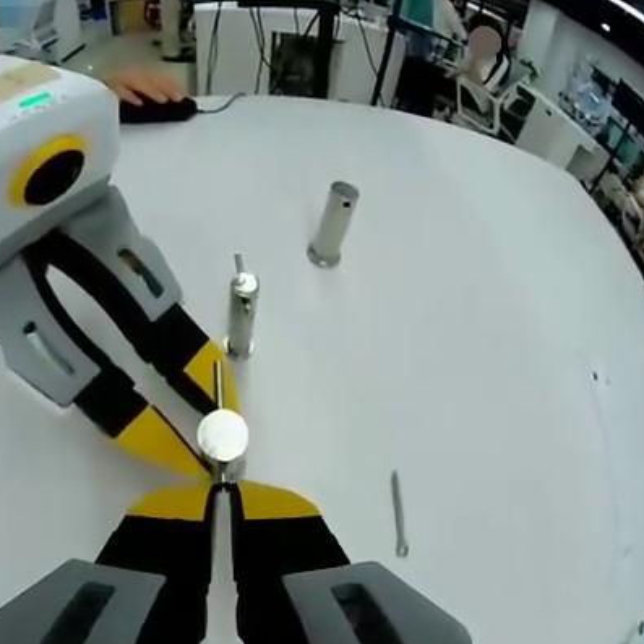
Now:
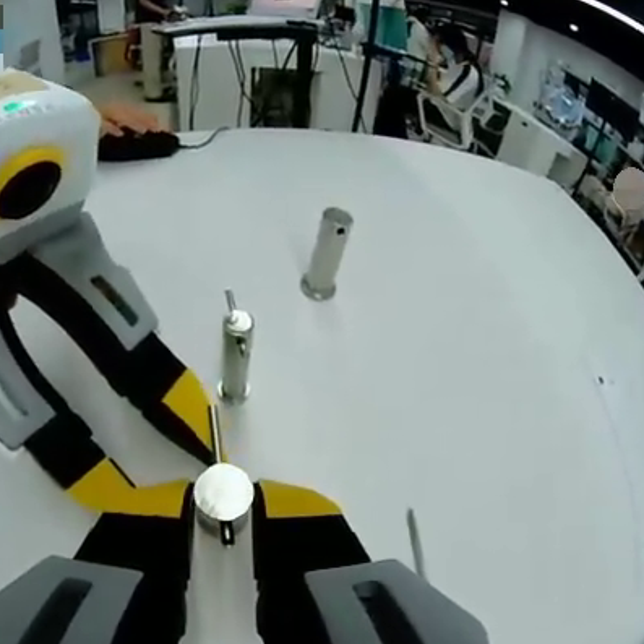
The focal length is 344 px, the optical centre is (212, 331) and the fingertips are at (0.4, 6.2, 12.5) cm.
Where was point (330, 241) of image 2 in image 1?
[336, 213]
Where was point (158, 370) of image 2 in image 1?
[181, 342]
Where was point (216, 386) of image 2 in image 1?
[223, 342]
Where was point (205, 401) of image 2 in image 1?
[213, 358]
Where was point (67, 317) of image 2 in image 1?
[96, 287]
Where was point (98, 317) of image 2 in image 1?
[124, 288]
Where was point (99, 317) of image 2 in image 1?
[126, 288]
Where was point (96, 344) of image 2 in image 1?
[123, 314]
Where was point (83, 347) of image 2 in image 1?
[111, 315]
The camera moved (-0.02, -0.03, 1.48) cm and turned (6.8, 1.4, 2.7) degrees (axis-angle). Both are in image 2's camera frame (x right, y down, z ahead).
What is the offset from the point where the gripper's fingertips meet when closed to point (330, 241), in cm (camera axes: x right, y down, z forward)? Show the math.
In image 1: (336, 213)
Lens distortion: too large to triangulate
Depth by eye ~ 19.6 cm
Right of the camera ~ 7.2 cm
Down from the camera ~ -5.5 cm
Offset = (right, down, depth) - fingertips = (7.2, -5.5, 19.6) - (0.4, 6.2, 12.5) = (6.8, -11.7, 7.1) cm
Is that point where the fingertips would close? no
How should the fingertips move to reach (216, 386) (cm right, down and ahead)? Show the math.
In image 1: (223, 342)
Lens distortion: small
Corrected for the turn = (223, 342) rotated by (-6.8, -1.4, -2.7) degrees = (216, 383)
Shift in y = 383 - 386 = -3 px, too small to triangulate
Depth by eye ~ 19.5 cm
Right of the camera = (x - centre x) * depth / focal length = (216 - 212) * 19.5 / 344 = 0.2 cm
Down from the camera = (y - centre y) * depth / focal length = (386 - 331) * 19.5 / 344 = 3.1 cm
Offset = (right, down, depth) - fingertips = (0.2, 3.1, 19.5) - (0.4, 6.2, 12.5) = (-0.2, -3.1, 7.0) cm
Is that point where the fingertips would close? no
